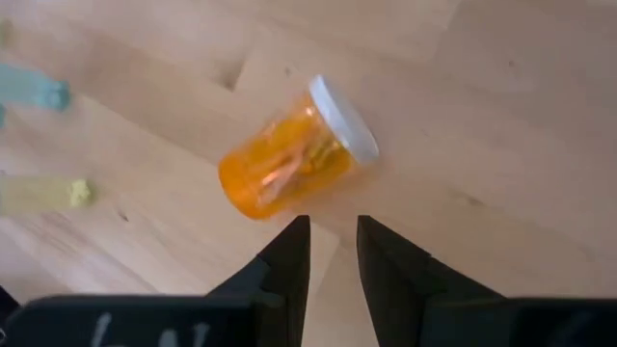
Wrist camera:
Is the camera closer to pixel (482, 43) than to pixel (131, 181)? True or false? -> True
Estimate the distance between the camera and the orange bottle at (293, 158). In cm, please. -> 12.7
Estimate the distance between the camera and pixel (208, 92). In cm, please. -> 19.4
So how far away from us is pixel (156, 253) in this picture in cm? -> 20.8
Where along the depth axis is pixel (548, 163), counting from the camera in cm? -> 13.5
